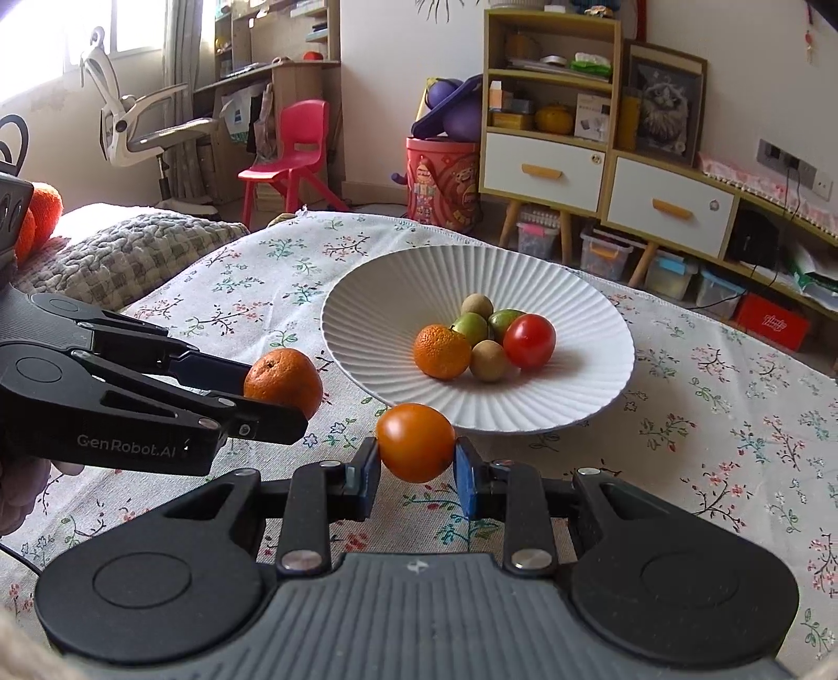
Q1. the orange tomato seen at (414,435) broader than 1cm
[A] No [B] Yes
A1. B

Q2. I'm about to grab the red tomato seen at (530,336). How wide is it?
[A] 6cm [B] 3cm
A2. B

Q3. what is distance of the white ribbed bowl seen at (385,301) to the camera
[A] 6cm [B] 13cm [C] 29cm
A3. C

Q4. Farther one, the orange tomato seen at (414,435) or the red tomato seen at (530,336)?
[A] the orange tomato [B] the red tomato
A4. B

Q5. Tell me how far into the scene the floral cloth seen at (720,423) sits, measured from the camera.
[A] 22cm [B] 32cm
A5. A

